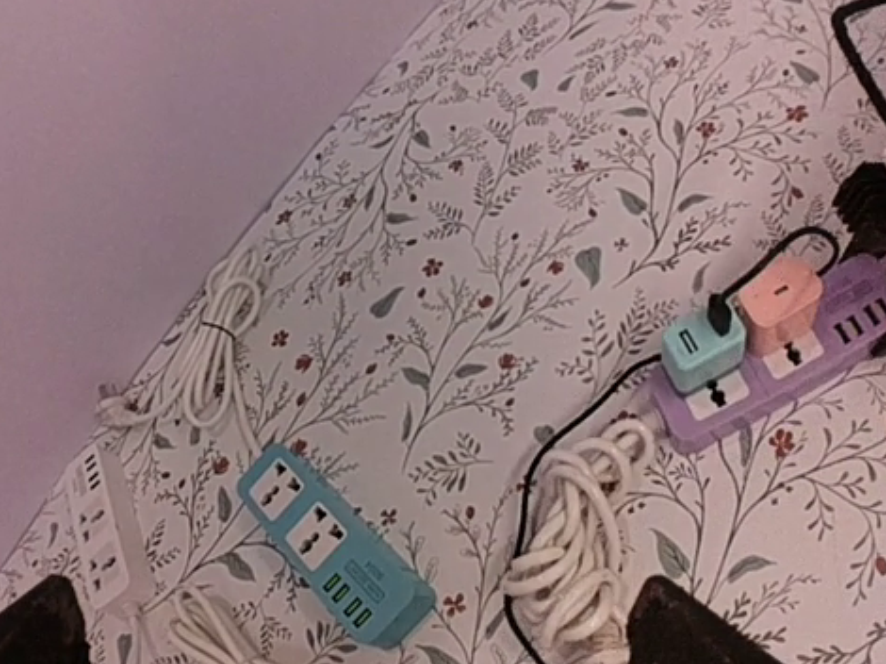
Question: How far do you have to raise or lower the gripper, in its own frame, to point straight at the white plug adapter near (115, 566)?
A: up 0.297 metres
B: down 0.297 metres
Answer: B

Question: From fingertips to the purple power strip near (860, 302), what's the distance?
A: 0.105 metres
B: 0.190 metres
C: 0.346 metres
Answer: C

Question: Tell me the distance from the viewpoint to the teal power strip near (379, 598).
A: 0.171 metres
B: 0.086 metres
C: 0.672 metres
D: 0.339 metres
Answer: D

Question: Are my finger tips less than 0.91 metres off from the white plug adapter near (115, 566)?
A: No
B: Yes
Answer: B

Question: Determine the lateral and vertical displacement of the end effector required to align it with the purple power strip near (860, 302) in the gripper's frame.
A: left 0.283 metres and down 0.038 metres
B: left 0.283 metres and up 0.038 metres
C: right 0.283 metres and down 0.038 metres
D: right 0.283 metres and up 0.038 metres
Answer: C

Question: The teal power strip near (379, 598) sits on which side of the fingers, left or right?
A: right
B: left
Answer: A

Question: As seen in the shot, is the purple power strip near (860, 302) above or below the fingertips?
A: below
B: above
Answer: B

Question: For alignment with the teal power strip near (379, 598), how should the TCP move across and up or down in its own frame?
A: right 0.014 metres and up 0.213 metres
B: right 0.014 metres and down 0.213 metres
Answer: B

